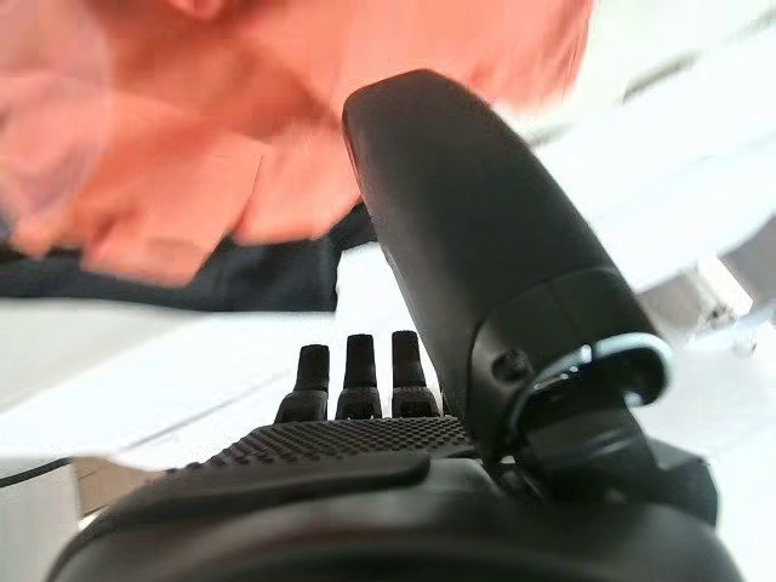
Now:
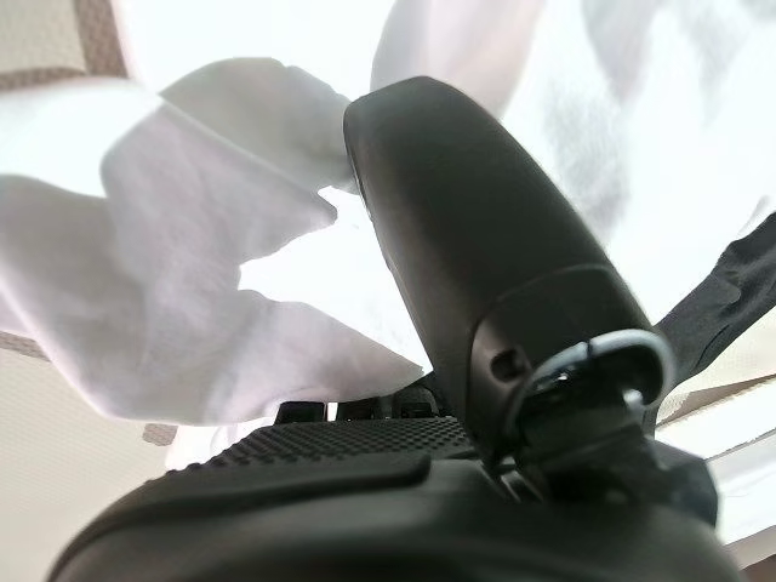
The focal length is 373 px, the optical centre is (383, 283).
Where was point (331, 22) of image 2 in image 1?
out of view
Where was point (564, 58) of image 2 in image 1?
out of view
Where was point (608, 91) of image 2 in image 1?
out of view
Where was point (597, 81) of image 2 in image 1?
out of view
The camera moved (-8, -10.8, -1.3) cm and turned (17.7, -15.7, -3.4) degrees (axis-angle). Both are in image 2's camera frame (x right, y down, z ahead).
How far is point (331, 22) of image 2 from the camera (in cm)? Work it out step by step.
Same point in image 1: out of view, so can't triangulate
Depth by eye: about 11.3 cm
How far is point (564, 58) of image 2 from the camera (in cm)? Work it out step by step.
Same point in image 1: out of view, so can't triangulate
Depth by eye: about 12.7 cm
